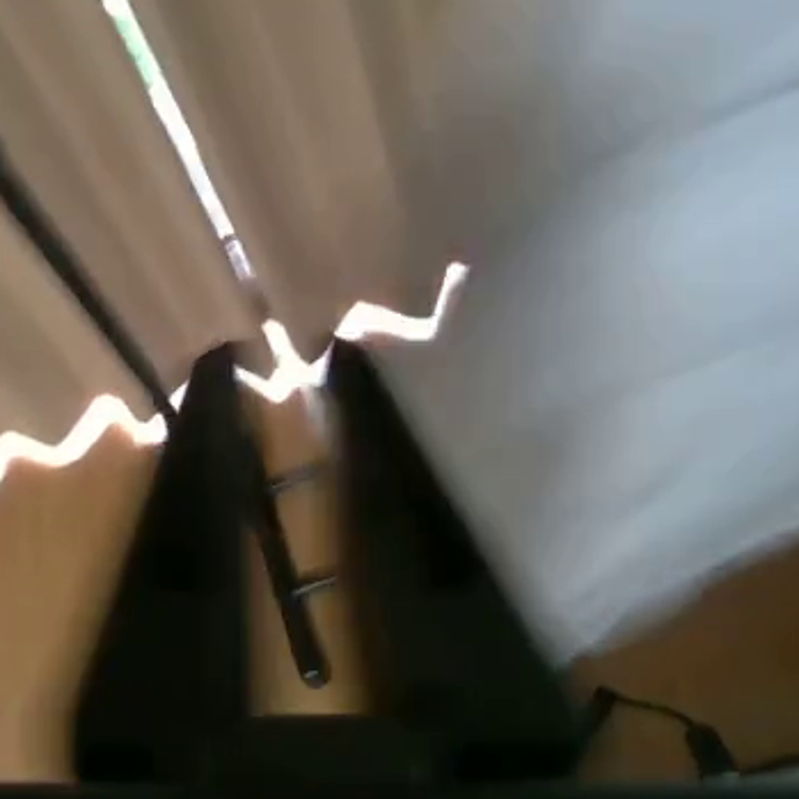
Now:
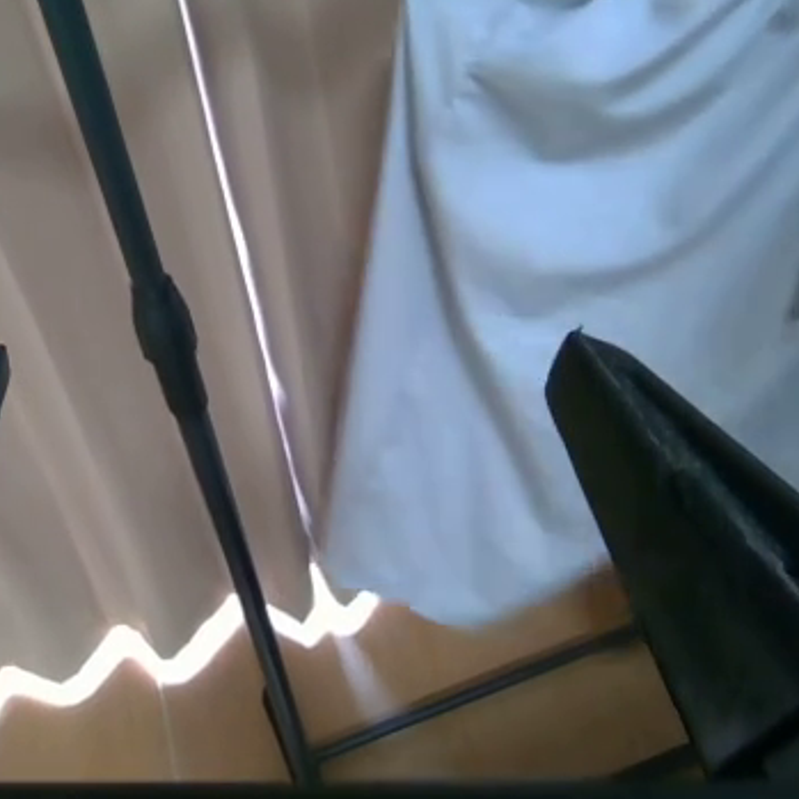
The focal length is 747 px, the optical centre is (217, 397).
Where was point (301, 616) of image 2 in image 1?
[267, 376]
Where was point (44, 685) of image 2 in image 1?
[34, 447]
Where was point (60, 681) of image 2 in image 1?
[48, 442]
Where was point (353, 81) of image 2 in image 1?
out of view
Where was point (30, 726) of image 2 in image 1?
[25, 482]
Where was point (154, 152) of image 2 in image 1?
out of view
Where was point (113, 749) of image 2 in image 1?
[95, 498]
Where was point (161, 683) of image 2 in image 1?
[137, 441]
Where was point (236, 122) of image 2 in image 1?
out of view
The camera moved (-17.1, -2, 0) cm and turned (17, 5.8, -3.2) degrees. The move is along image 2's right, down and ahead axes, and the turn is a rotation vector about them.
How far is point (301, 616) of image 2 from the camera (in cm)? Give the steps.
In image 1: (267, 376)
Lens distortion: small
Without the rotation = (267, 376) rotated by (-17, -5.8, 3.2) degrees = (186, 603)
Parallax in x = 186 − 301 = -115 px
Pixels from centre = 186 − 217 = -31 px
Depth = (focal length × move right − pixels from centre × move ahead) ÷ parallax = (747 × (-17.1) − (-31) × 0) ÷ (-115) = (-12773.7 − 0) ÷ (-115) = -12773.7 ÷ (-115) = 111.1 cm
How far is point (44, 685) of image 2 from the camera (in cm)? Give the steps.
In image 1: (34, 447)
Lens distortion: small
Without the rotation = (34, 447) rotated by (-17, -5.8, 3.2) degrees = (-74, 673)
Parallax in x = -74 − 44 = -118 px
Pixels from centre = -74 − 217 = -291 px
Depth = (focal length × move right − pixels from centre × move ahead) ÷ parallax = (747 × (-17.1) − (-291) × 0) ÷ (-118) = (-12773.7 − 0) ÷ (-118) = -12773.7 ÷ (-118) = 108.3 cm
